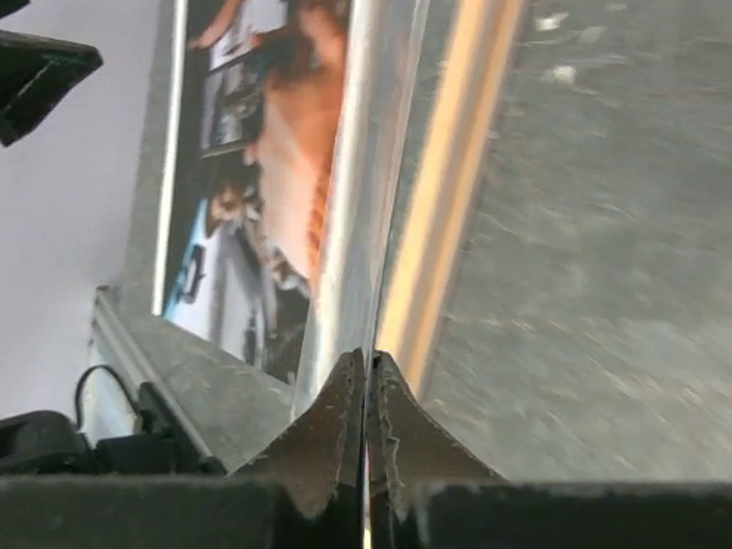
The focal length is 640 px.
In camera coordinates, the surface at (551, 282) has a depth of 26.6 cm.
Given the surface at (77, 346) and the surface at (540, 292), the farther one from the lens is the surface at (77, 346).
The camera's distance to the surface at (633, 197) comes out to 23.8 cm.
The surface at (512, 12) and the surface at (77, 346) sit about 71.6 cm from each other.
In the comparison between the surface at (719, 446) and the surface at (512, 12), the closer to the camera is the surface at (719, 446).
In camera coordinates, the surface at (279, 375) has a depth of 43.6 cm.
